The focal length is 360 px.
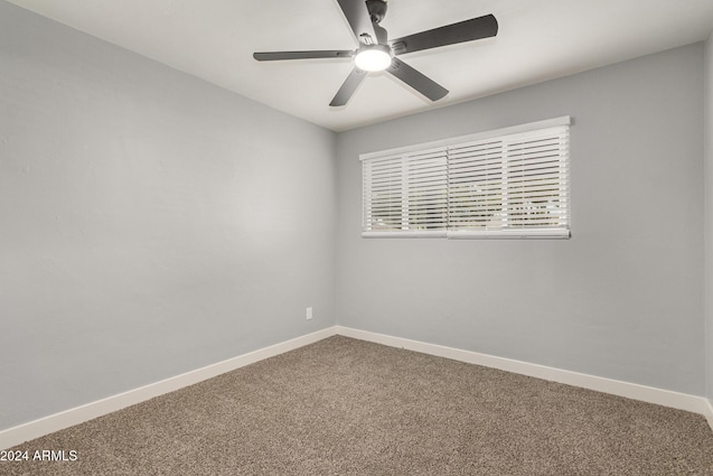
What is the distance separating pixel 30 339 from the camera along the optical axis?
2028 millimetres

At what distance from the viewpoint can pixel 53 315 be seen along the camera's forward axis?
83.1 inches

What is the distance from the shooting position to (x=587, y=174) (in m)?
2.69

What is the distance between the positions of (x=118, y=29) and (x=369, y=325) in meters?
3.28

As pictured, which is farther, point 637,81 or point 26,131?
point 637,81

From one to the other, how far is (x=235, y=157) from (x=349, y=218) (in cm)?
149

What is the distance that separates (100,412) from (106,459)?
562mm

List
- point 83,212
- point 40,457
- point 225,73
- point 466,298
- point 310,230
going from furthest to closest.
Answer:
point 310,230
point 466,298
point 225,73
point 83,212
point 40,457

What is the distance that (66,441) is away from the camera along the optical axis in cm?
200

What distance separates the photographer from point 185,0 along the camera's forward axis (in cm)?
195

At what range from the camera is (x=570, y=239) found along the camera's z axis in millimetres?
2770

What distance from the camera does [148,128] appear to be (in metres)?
2.56

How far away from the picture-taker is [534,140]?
9.61 ft

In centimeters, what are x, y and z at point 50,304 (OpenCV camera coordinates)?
(-180, 39, 210)

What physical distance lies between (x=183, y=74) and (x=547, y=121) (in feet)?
9.42

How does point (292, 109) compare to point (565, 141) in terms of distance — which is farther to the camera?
point (292, 109)

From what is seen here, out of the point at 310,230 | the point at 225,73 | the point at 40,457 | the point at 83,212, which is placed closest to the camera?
the point at 40,457

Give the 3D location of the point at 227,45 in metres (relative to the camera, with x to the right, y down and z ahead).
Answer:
(-0.86, -1.29, 2.39)

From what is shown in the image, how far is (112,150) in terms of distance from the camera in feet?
7.78

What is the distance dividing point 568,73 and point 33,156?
363cm

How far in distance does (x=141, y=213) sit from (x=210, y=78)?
4.01 feet

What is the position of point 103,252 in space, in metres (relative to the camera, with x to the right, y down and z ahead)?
(-1.64, 0.09, 2.32)

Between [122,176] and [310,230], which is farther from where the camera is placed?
[310,230]
